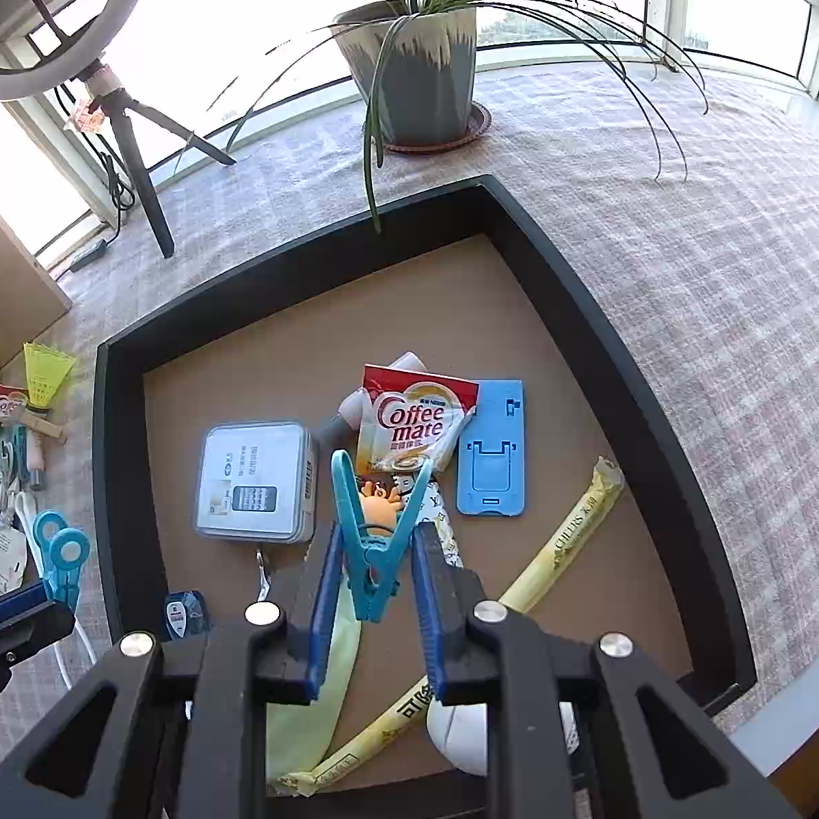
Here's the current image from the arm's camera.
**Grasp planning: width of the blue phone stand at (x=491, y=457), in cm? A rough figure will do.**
4 centimeters

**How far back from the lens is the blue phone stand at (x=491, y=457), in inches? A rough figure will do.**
9 inches

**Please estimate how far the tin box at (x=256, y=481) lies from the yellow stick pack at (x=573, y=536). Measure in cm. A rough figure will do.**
17 centimeters

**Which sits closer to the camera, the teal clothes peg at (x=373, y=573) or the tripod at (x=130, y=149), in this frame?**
the teal clothes peg

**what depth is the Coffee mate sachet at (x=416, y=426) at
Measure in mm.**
226 millimeters

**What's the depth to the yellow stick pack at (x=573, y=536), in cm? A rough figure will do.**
19 centimeters

